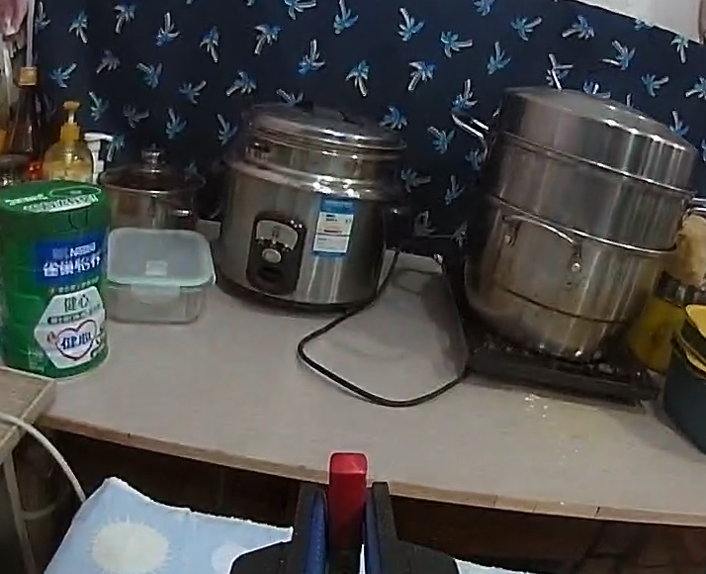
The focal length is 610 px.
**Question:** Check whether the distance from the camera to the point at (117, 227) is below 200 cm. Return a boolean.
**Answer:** True

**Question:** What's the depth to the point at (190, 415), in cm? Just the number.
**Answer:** 57.6

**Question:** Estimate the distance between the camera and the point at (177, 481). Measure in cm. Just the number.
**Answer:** 57.1

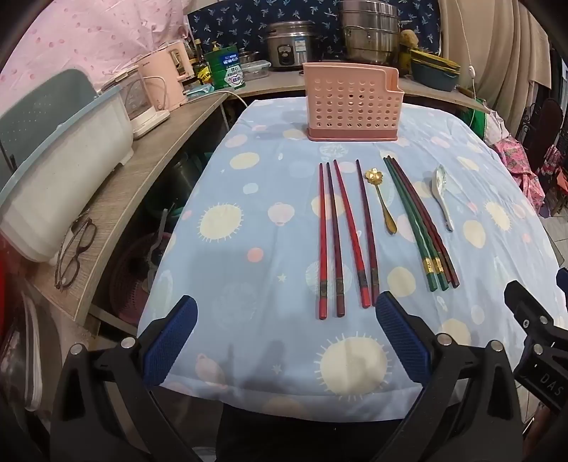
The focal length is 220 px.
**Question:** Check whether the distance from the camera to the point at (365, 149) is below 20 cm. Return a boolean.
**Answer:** False

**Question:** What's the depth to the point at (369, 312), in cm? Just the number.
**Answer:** 19.0

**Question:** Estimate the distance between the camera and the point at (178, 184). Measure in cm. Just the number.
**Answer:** 60.9

